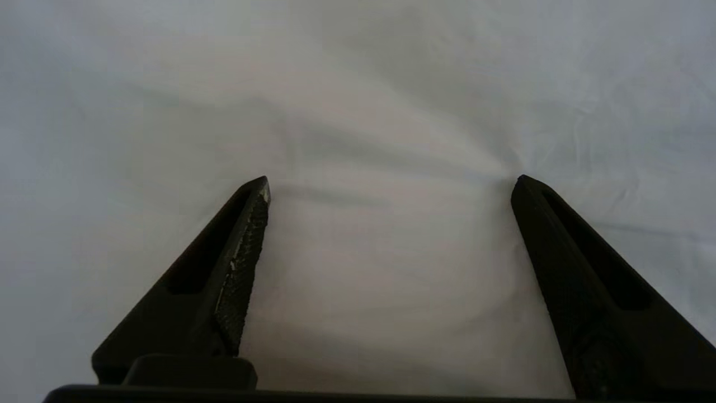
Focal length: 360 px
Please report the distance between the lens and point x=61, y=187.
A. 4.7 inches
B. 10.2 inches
A.

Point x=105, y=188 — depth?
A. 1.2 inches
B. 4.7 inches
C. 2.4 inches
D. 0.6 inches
B.

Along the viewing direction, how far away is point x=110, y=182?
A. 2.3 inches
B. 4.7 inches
B.

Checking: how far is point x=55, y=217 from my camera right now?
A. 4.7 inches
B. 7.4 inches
A.

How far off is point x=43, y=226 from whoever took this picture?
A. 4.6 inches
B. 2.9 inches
A.

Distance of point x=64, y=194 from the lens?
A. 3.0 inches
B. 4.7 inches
B.

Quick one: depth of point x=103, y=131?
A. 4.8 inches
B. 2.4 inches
A.

